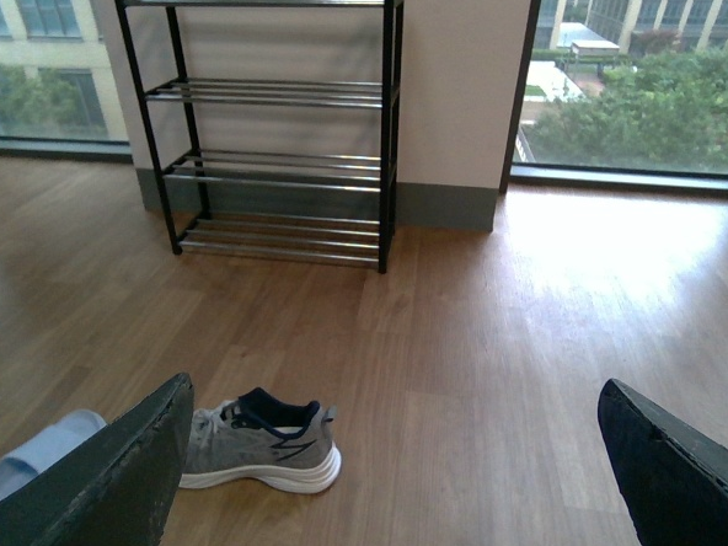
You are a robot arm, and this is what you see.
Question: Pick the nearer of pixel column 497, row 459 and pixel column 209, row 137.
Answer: That's pixel column 497, row 459.

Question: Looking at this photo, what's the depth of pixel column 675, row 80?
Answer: The camera is 150.2 cm from pixel column 675, row 80.

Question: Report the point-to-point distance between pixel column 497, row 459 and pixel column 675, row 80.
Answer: roughly 140.3 cm

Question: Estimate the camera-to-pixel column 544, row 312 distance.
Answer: Close to 98.5 cm.

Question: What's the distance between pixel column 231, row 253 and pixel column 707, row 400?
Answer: roughly 97.0 cm

